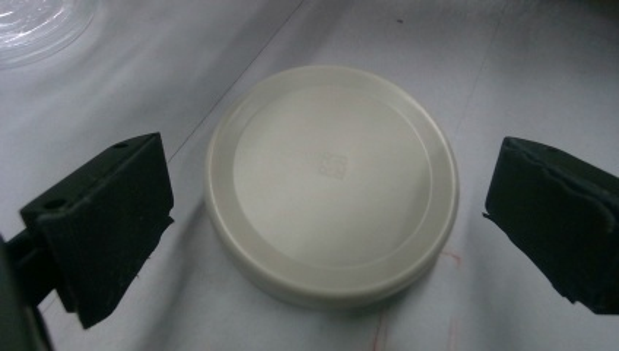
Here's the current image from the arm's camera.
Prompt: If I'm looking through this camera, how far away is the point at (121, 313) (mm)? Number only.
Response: 97

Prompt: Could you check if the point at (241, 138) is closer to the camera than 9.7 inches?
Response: yes

